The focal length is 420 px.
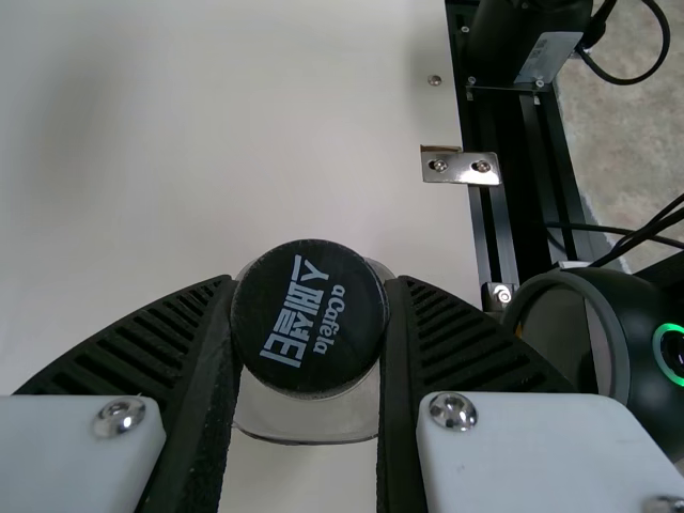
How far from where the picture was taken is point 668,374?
0.167 metres

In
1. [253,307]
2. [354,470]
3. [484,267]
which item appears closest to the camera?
[253,307]

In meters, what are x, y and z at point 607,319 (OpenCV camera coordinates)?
(0.115, 0.030, 0.179)

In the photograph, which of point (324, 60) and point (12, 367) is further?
point (324, 60)

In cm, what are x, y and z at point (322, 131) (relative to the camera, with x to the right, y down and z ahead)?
(-1.8, -10.6, 37.5)

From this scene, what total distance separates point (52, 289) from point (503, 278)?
34.8 centimetres

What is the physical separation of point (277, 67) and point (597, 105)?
147.5 centimetres

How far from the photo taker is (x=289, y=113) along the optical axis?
380 millimetres

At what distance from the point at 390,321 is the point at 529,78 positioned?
1.325ft

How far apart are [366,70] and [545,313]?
0.292m

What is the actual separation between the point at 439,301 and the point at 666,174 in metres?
1.653

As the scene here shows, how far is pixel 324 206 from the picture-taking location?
1.140 feet

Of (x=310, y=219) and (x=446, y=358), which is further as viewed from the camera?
(x=310, y=219)

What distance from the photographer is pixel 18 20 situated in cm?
39.7

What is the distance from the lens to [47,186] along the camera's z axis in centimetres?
33.6

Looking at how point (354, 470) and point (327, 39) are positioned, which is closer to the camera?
point (354, 470)

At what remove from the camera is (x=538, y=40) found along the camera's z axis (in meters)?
0.375

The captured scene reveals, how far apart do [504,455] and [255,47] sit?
1.405 feet

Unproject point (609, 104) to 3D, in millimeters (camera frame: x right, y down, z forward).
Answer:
(950, -518, 1464)

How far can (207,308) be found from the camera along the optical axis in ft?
0.353

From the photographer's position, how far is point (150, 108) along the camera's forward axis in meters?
0.371

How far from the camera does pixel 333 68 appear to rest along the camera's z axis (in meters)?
0.404

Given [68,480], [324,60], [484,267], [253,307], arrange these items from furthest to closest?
1. [324,60]
2. [484,267]
3. [253,307]
4. [68,480]
